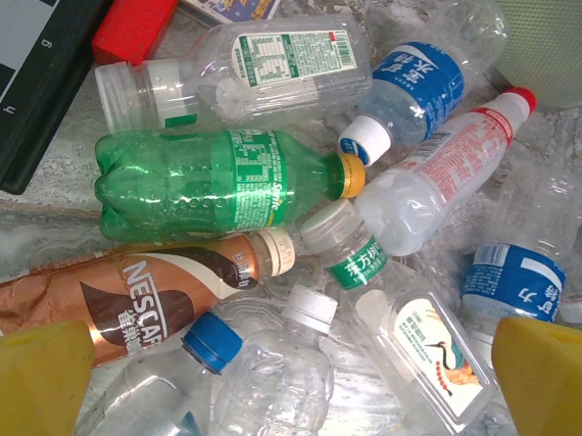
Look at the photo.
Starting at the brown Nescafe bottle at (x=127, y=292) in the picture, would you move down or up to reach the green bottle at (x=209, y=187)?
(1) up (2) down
1
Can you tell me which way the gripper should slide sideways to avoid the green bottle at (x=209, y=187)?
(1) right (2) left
1
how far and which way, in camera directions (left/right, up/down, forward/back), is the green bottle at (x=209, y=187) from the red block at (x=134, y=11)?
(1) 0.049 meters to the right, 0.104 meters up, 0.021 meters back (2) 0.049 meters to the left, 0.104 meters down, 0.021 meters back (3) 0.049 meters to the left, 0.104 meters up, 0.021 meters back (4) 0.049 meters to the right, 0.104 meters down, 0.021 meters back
4
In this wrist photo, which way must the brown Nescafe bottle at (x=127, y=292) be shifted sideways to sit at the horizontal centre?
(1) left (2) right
2
